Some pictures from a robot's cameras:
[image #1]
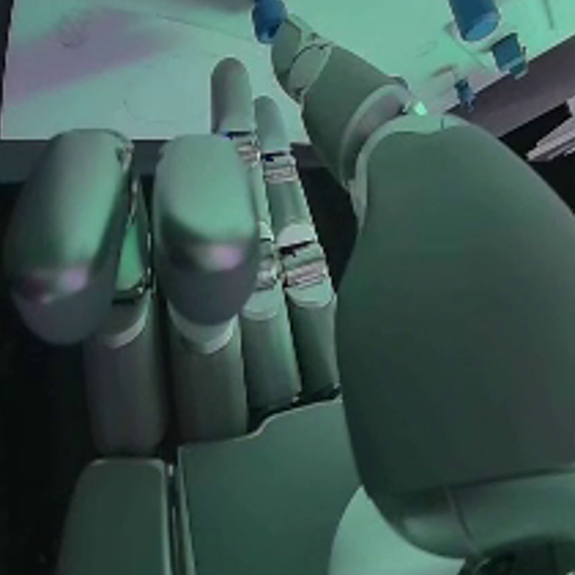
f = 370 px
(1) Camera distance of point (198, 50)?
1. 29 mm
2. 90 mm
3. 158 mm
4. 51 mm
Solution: 3.
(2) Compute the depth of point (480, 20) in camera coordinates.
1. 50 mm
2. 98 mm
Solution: 2.
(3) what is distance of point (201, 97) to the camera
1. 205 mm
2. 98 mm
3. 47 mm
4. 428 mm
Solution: 1.
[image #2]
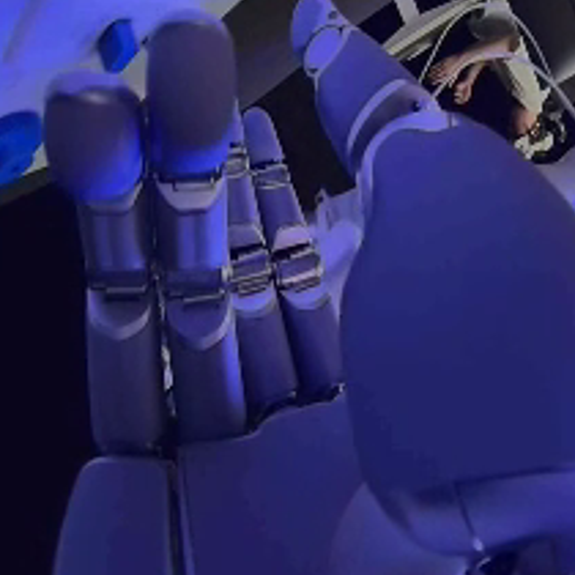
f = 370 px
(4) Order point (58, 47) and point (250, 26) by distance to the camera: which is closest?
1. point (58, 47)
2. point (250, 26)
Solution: 1.
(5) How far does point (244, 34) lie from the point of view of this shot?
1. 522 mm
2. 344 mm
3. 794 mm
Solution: 2.
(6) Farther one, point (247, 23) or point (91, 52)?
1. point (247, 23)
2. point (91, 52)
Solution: 1.
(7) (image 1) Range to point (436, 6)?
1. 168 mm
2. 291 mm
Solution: 1.
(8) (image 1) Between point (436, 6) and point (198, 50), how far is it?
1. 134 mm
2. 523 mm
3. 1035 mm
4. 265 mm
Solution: 1.
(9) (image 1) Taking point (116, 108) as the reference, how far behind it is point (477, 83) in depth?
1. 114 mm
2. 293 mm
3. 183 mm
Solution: 1.
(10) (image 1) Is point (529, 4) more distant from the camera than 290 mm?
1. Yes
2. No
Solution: 2.
